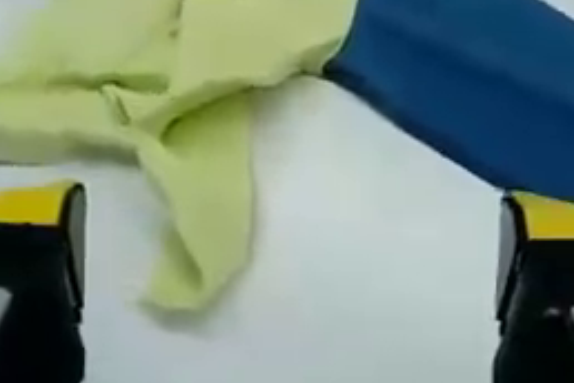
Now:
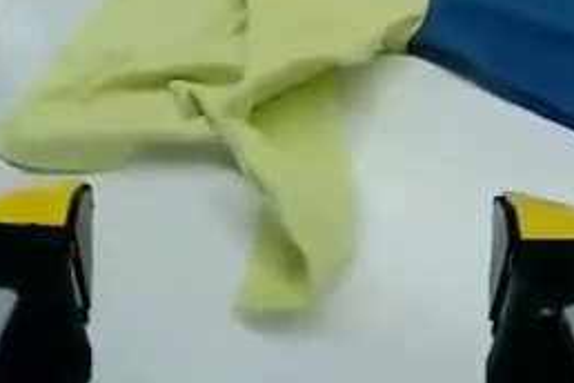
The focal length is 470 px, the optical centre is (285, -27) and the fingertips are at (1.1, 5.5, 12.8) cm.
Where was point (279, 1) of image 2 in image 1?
[211, 13]
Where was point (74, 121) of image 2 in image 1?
[18, 115]
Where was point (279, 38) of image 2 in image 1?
[204, 53]
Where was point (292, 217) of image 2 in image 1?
[189, 228]
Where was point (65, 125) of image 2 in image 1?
[11, 119]
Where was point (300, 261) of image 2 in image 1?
[195, 269]
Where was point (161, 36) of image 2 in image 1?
[100, 39]
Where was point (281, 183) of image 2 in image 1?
[182, 197]
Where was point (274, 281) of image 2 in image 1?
[177, 283]
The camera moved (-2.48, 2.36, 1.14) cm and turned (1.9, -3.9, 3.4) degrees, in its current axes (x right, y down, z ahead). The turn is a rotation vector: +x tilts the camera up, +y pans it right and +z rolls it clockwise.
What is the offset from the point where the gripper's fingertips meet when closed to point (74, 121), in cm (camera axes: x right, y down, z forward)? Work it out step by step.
Match in image 1: (18, 115)
Lens distortion: too large to triangulate
Depth ≈ 28.8 cm
Right of the camera ≈ -14.5 cm
Down from the camera ≈ 10.1 cm
Offset = (right, down, depth) − fingertips = (-14.5, 10.1, 28.8) − (1.1, 5.5, 12.8) = (-15.6, 4.6, 16.0) cm
Would the fingertips close on that exact spot? no
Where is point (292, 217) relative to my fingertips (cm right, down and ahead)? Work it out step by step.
Match in image 1: (189, 228)
Lens distortion: too large to triangulate
Depth ≈ 16.4 cm
Right of the camera ≈ 0.3 cm
Down from the camera ≈ 9.4 cm
Offset = (right, down, depth) − fingertips = (0.3, 9.4, 16.4) − (1.1, 5.5, 12.8) = (-0.8, 3.9, 3.6) cm
Would the fingertips close on that exact spot? no
